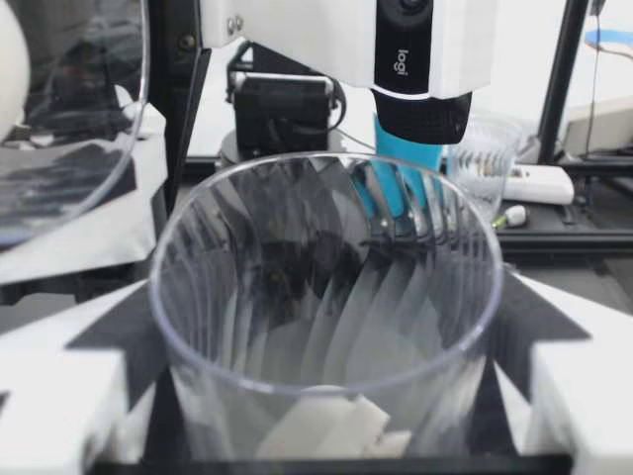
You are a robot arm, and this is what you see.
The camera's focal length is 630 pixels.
Which has the lower depth value, the point at column 534, row 262 or the point at column 563, row 100? Reply in plain English.
The point at column 534, row 262 is closest.
Give me the depth of the point at column 492, row 162. I need it in centimetres. Reply in plain English.
Somewhere near 64.1 cm.
From the camera's viewpoint, is the point at column 451, row 154 closer in than the point at column 275, row 93?
no
How much distance separates the camera from the point at column 542, row 264 in centimetres? Reply in plain English.
Approximately 61.3 cm.
Distance of the point at column 542, row 264 relative to the point at column 451, row 154 in centimetres? Reply in plain English.
Estimated: 14.6 cm.
